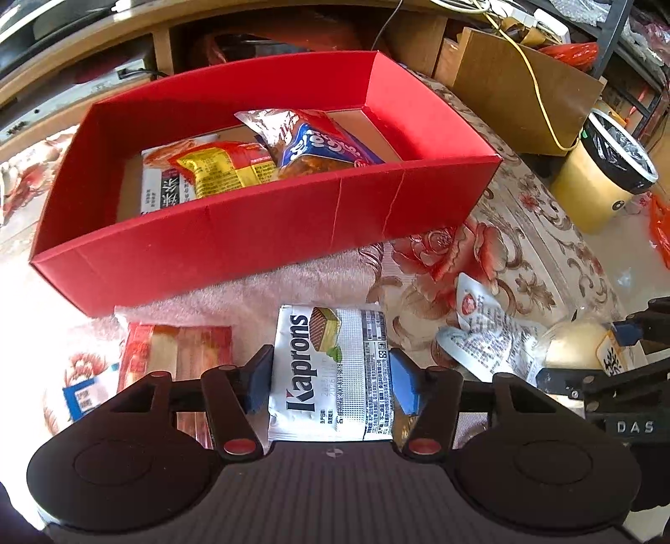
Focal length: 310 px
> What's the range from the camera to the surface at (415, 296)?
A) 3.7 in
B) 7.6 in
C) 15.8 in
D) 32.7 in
B
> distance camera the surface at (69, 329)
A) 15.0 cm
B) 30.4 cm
A
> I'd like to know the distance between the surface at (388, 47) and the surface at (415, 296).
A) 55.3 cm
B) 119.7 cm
A
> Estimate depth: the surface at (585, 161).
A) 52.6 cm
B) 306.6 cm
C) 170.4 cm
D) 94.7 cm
A
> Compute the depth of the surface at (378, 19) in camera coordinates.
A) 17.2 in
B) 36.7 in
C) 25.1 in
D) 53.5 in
A
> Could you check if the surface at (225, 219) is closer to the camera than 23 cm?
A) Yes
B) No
A
